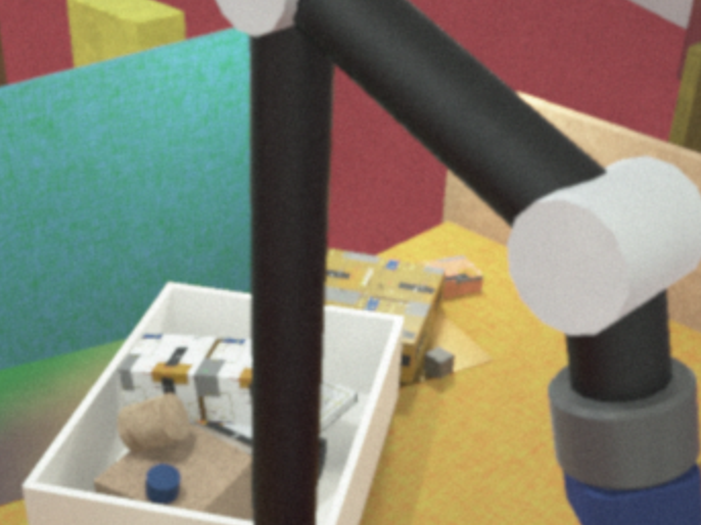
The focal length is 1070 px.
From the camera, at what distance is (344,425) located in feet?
4.232

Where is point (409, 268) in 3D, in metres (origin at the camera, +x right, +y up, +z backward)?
(0.085, -0.010, -1.518)

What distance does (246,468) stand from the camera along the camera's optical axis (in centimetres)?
109.9

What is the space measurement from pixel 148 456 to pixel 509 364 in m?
0.539

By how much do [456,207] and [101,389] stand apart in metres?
0.802

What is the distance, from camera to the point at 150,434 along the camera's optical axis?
1076 mm

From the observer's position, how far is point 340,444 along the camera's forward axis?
1.258 meters

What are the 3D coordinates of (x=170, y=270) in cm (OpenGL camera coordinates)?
(-31.4, -1.6, -187.2)

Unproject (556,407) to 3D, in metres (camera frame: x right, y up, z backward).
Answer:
(0.099, -0.070, -0.509)

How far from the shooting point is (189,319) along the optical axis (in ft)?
4.443

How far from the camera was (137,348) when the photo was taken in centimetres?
118.0

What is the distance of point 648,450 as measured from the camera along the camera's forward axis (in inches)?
19.29

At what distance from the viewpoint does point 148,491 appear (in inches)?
40.90

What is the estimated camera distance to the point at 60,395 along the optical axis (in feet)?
4.353
